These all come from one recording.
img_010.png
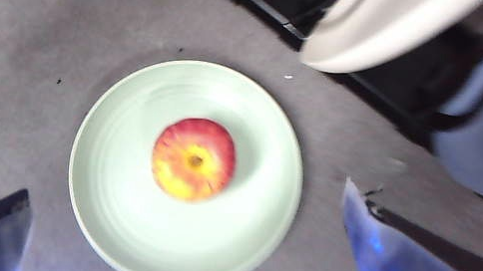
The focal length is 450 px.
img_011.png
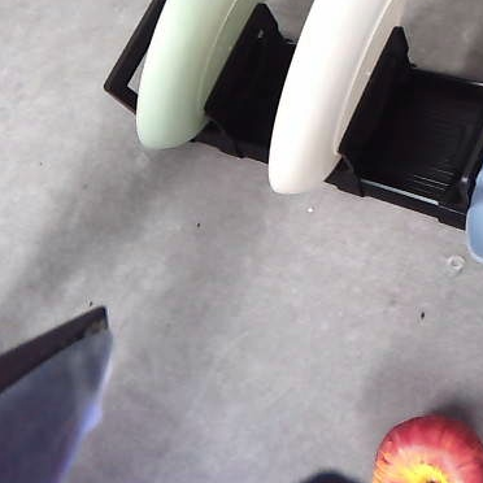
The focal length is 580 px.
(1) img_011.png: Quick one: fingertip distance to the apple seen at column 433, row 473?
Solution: Approximately 23.8 cm.
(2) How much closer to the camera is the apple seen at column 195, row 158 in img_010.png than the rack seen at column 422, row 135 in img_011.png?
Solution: 11.5 cm.
